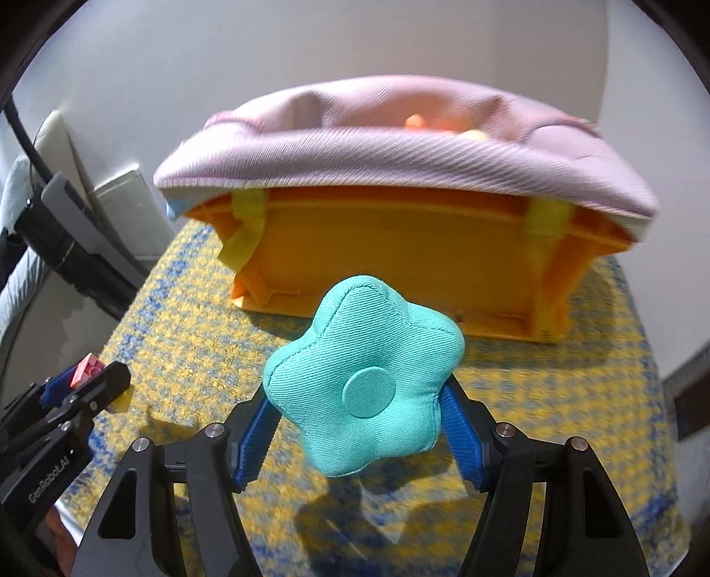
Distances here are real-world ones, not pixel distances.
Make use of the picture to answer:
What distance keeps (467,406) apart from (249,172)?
130 millimetres

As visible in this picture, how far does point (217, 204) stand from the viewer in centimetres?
13.2

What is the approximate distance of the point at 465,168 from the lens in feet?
0.28

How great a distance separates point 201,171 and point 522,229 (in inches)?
6.23

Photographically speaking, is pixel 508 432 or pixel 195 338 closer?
pixel 508 432

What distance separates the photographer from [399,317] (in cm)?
9.1

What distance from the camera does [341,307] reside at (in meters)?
0.08

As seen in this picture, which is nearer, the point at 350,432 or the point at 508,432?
the point at 508,432

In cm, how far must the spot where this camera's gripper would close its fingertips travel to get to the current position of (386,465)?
6.5

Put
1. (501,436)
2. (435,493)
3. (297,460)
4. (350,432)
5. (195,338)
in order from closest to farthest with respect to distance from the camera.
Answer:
(501,436) < (350,432) < (435,493) < (297,460) < (195,338)

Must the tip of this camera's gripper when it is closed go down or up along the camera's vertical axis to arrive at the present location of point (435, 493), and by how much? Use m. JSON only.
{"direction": "down", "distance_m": 0.076}

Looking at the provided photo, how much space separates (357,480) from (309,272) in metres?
0.14

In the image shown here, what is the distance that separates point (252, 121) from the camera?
0.15m

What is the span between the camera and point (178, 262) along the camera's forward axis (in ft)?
0.92

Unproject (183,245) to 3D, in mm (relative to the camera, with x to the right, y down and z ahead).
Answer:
(-233, -81, 302)

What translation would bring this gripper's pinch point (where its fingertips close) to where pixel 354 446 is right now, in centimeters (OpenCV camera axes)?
(-0.3, 1.3, -4.2)

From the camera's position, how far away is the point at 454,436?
3.26 inches

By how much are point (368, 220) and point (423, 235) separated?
0.098 feet

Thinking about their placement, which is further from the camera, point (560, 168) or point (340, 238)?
point (340, 238)

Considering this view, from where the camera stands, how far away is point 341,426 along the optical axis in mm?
87

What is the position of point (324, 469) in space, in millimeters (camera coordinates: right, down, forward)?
(-12, 59, 86)

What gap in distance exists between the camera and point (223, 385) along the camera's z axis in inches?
7.31

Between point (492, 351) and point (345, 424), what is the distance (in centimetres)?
14.0

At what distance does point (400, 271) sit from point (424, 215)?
5.2cm

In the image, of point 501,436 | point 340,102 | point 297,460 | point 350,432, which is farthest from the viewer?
point 340,102

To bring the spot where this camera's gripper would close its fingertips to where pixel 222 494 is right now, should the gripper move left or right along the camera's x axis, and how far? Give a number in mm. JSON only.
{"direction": "left", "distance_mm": 32}

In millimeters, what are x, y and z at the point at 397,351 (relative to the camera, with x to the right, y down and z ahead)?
(13, 15, 90)
